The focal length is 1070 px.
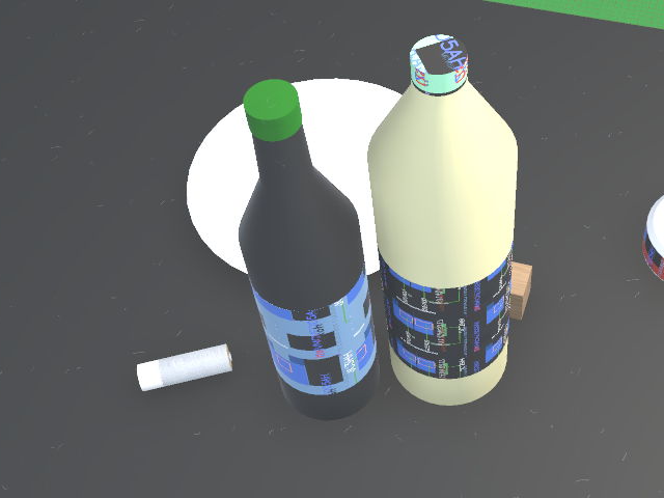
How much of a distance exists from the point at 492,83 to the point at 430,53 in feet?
1.387

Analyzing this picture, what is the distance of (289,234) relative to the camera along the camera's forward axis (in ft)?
2.055

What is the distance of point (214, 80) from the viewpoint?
1.015 m

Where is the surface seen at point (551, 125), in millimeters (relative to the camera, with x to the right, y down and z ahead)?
(192, -109, 938)

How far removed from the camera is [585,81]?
0.964m

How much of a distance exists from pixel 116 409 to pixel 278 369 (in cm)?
14.1

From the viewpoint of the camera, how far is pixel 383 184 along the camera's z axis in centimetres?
61.3

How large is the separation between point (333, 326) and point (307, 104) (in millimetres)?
328

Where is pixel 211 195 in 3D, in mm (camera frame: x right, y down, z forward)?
(-103, -46, 912)

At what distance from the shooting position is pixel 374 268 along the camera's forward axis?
0.841 meters

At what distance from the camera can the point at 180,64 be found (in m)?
1.033

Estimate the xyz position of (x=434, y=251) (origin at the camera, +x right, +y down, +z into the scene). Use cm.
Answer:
(6.1, 0.2, 63.3)

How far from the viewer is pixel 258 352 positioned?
0.832 metres

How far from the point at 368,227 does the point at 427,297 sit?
220 mm

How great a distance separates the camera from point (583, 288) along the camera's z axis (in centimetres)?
83.6

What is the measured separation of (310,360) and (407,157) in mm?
186

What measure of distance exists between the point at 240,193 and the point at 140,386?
0.200m

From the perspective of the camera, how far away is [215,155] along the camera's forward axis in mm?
936
